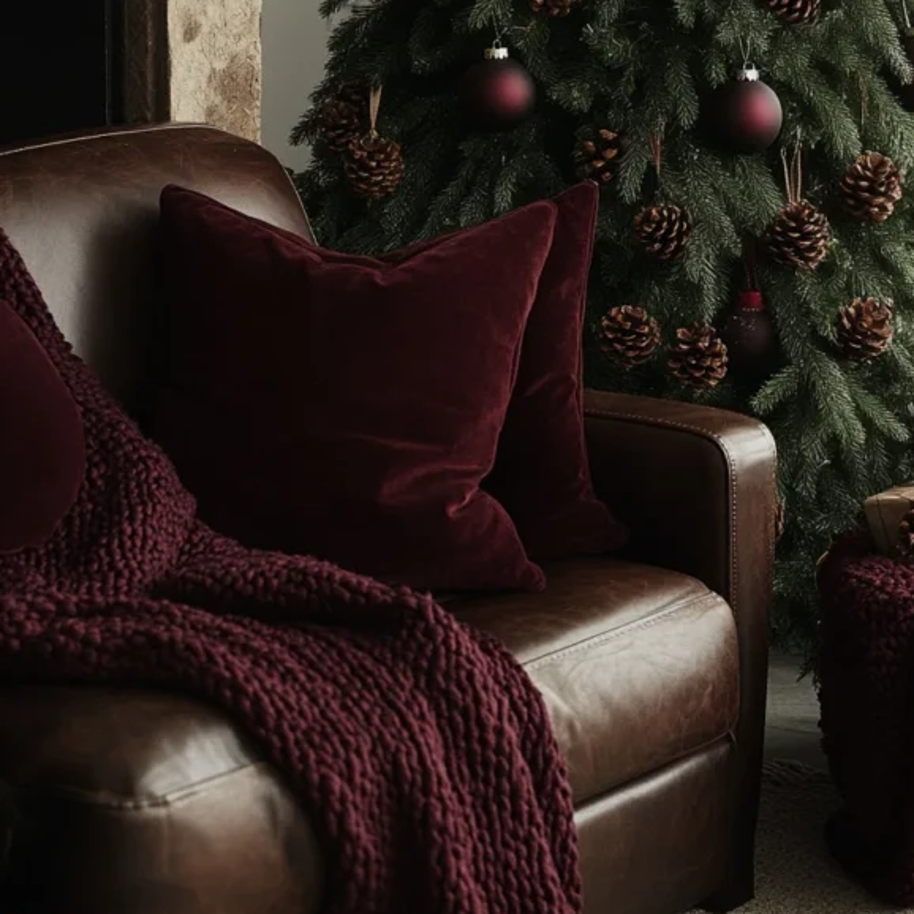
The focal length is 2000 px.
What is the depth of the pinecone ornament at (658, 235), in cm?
287.5
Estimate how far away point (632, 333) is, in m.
2.91
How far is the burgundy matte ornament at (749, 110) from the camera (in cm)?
285.0
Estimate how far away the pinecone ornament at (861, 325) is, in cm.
293.2
